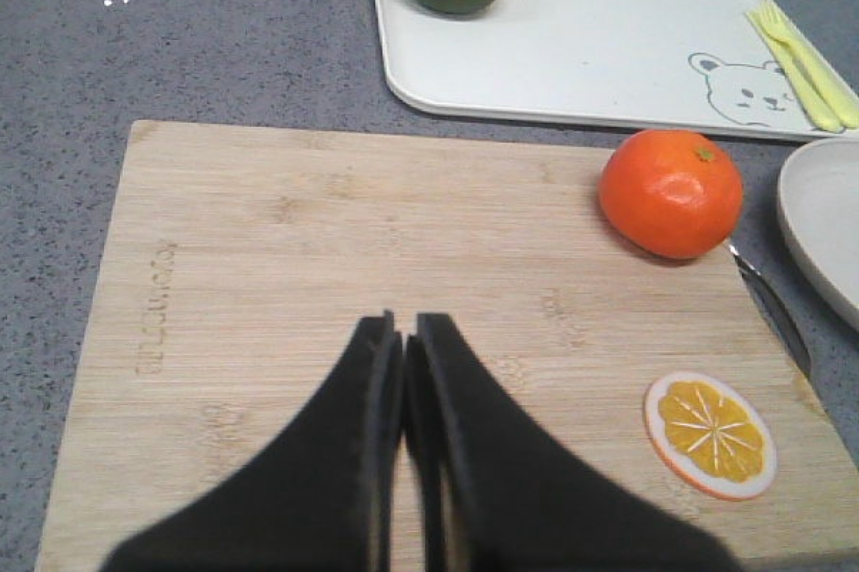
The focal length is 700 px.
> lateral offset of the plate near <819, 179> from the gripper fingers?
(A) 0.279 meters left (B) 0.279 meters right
(B) 0.279 meters right
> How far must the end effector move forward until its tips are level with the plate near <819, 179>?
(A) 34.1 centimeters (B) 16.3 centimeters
(A) 34.1 centimeters
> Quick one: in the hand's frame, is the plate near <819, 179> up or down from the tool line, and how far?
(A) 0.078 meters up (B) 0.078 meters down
(B) 0.078 meters down
